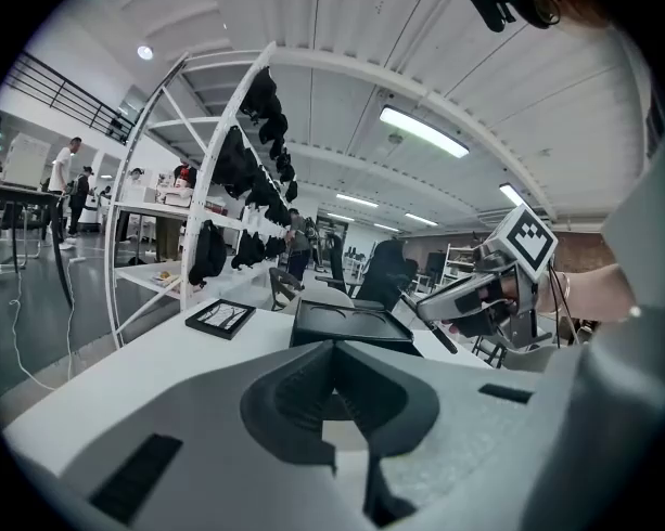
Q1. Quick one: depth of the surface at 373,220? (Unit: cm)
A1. 455cm

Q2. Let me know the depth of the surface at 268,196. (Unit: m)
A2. 1.08m

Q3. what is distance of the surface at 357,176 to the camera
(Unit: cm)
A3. 356cm

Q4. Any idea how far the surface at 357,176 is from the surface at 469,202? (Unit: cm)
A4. 283cm

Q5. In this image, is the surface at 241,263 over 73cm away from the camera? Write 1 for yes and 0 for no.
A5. 1

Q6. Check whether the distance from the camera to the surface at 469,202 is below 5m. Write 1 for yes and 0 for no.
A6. 1

